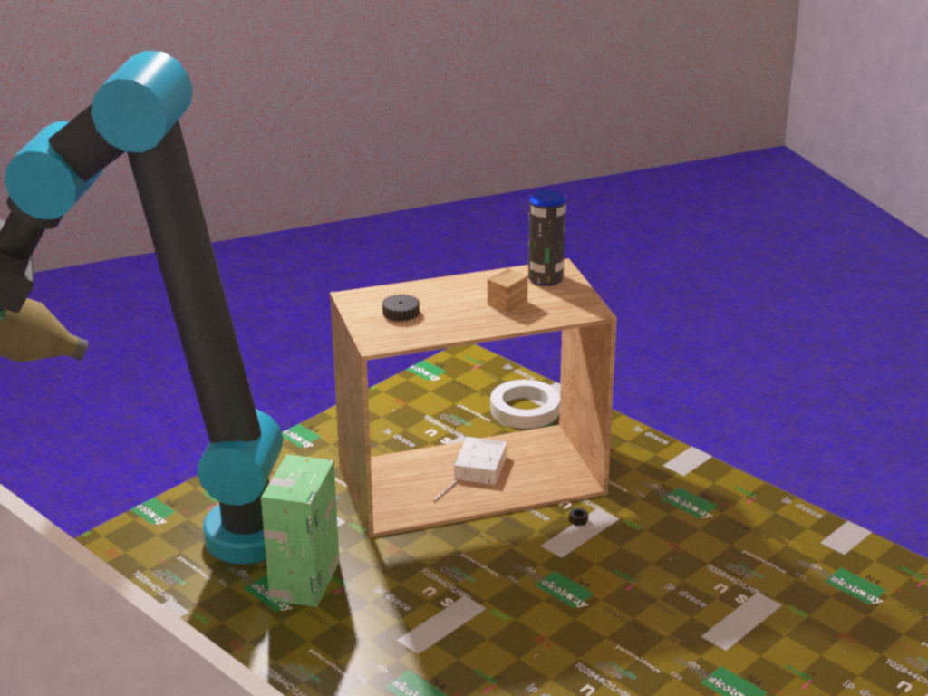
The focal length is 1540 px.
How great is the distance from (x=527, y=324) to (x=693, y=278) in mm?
2525

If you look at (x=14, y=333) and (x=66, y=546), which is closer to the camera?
(x=66, y=546)

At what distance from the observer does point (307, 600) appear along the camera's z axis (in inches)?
82.20

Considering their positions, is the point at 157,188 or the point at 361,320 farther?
the point at 361,320

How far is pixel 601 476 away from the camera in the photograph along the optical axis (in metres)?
2.31

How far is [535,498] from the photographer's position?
2.30 metres

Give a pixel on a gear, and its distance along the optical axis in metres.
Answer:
[401, 307], 2.160 metres

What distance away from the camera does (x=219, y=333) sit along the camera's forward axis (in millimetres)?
2030

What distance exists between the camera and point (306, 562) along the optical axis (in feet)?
6.74

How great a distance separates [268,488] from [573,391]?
0.56m

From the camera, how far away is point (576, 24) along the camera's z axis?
495.7 centimetres

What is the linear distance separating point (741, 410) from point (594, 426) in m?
1.72

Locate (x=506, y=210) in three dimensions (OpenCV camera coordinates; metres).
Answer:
(0.137, -0.448, 5.024)

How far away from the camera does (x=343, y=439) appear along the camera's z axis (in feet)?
7.60

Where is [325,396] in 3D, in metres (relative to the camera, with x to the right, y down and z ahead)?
(-0.361, 0.127, 4.021)

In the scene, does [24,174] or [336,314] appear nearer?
[24,174]

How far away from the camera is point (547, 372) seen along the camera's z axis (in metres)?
4.13

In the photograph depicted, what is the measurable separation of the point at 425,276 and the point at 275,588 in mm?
2585
